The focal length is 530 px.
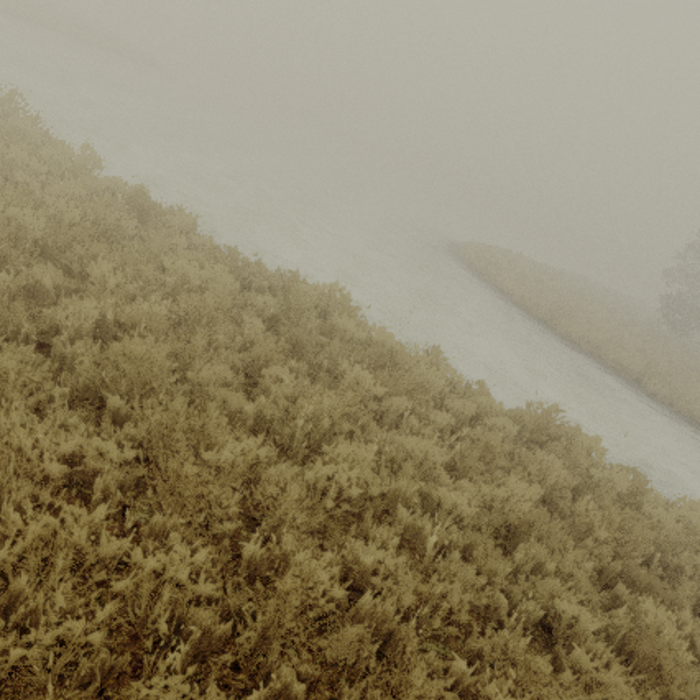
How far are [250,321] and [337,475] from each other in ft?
10.9

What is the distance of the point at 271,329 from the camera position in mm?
7996

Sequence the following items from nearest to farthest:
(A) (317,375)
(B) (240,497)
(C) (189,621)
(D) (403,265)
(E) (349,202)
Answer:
(C) (189,621), (B) (240,497), (A) (317,375), (D) (403,265), (E) (349,202)

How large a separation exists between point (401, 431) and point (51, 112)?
49.0 ft

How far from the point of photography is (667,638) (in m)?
4.45

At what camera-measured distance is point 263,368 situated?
6145mm

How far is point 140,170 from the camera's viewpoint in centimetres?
1428

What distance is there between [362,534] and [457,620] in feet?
3.62

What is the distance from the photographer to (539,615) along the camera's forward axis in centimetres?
455

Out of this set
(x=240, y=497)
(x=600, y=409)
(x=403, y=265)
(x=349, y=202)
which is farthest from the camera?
(x=349, y=202)

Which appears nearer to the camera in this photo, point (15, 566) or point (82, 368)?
point (15, 566)

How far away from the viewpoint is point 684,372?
67.7ft

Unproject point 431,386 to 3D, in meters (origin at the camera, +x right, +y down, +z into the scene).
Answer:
(1.13, 0.52, 7.16)

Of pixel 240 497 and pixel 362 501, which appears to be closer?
pixel 240 497

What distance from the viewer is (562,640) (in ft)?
14.4

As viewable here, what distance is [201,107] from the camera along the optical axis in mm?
32966

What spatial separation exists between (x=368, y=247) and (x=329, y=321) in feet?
34.3

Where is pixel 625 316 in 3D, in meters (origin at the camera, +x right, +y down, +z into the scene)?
(15.44, -1.82, 29.10)

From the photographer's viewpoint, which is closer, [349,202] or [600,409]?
[600,409]

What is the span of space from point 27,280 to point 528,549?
236 inches

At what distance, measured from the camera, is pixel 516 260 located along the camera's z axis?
96.2 ft
